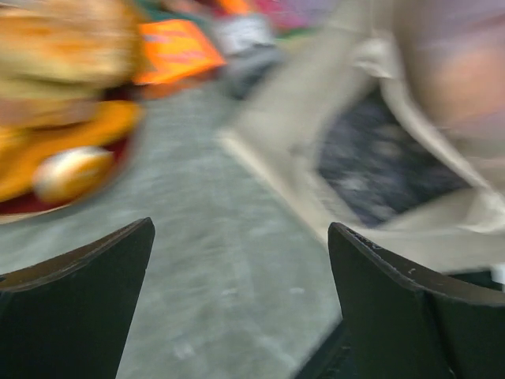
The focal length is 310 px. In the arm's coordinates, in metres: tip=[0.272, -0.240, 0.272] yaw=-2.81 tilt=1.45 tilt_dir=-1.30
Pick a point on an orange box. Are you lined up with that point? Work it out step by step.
Orange box: at (183, 58)
Going straight down, the gripper lands at: (142, 312)
Error right in the image: about -0.019 m, after correcting for the viewing angle (in raw pixels, the point is right of the landing spot)
Error up in the image: about 0.368 m
Image right, in the arm's axes = (cos(yaw), sin(yaw)) = (cos(-2.81), sin(-2.81)) = (-0.946, -0.326)
Image up, in the arm's axes = (-sin(yaw), cos(yaw)) = (0.326, -0.946)
Move = error right * image right + error up * image up = -0.019 * (-0.946, -0.326) + 0.368 * (0.326, -0.946) = (0.138, -0.342) m
Goal = tip + move = (0.272, -0.240) + (0.138, -0.342) = (0.410, -0.582) m
Length of the move = sqrt(0.138^2 + (-0.342)^2) = 0.369 m
Lined up (within 0.02 m)? 0.369 >= 0.02, so no
